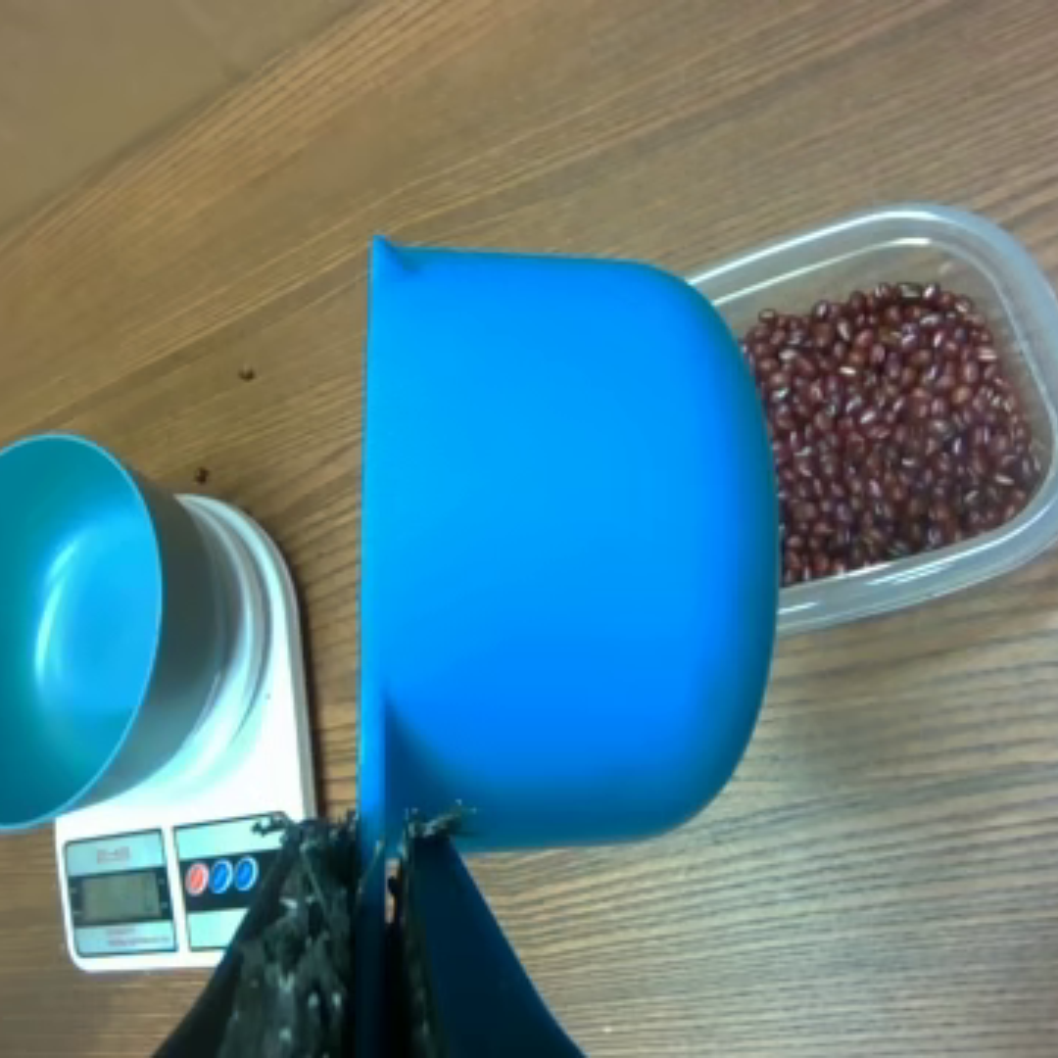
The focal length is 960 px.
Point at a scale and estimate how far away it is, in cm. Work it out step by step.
Pixel: (171, 847)
Edge pixels: (128, 968), (280, 557)
Size in the image = √((280 − 128)² + (968 − 557)²) = 438 px
Physical size ≈ 20.4 cm
Distance from the camera = focal length × physical size / size in the image = 960 × 20.4 / 438 = 44.7 cm
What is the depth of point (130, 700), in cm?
44.7
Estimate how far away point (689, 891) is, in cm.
33.9
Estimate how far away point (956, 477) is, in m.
0.283
